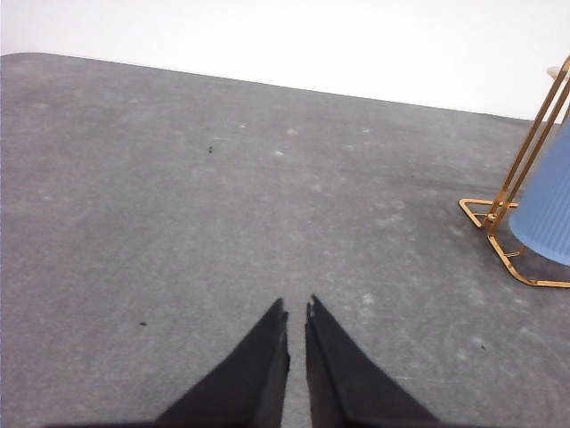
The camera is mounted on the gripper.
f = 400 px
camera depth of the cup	30.3 centimetres
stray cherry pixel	Not in this picture
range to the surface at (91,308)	25.1 centimetres
